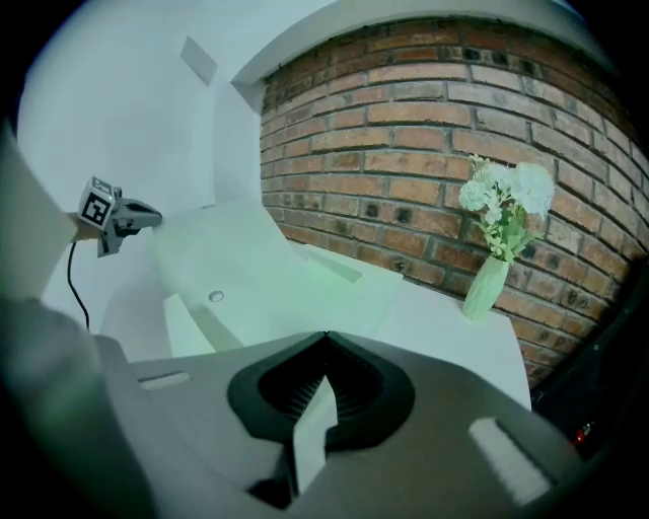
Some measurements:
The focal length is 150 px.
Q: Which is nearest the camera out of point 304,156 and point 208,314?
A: point 208,314
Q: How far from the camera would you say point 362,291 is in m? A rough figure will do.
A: 0.22 meters or so.
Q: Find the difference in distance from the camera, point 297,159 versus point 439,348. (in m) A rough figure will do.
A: Point 297,159 is 0.26 meters farther back.
